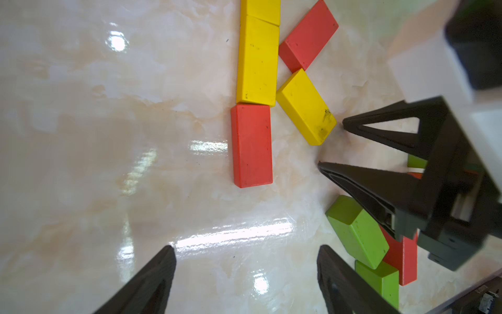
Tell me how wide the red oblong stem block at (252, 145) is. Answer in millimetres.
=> I'd put it at 31 millimetres.
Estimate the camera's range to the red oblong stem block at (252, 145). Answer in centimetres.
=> About 14 centimetres.
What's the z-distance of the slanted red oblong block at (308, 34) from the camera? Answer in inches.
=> Depth: 6 inches.
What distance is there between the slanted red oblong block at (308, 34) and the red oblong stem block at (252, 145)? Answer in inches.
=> approx 4 inches
